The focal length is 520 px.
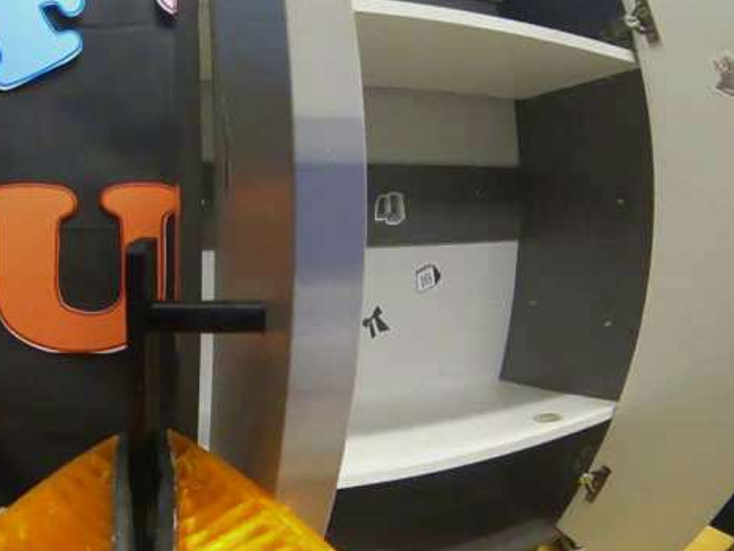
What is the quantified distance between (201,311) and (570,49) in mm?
446

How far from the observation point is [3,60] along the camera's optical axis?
0.52 metres

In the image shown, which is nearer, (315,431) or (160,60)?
(315,431)

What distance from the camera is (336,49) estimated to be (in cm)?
10.3

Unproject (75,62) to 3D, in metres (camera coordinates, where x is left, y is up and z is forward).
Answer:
(0.393, 0.348, 0.569)

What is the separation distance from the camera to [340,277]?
11.0cm

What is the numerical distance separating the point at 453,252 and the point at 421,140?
0.519 ft

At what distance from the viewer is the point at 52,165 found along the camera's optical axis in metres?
0.58

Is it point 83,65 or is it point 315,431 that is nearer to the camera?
point 315,431

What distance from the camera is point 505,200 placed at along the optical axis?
647mm

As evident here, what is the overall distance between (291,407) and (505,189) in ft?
1.94

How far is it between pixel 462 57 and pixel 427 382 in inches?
17.15

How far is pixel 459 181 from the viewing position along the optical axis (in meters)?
0.62

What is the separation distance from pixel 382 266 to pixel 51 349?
18.96 inches

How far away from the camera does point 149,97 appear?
621 mm

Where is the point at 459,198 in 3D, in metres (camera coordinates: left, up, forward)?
(-0.120, 0.102, 0.625)

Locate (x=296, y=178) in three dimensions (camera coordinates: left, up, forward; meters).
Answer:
(0.014, 0.023, 0.103)

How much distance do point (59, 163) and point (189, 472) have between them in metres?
0.65

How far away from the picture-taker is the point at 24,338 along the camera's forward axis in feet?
1.96

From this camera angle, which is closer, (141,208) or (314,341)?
(314,341)

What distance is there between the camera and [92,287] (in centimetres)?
62.6
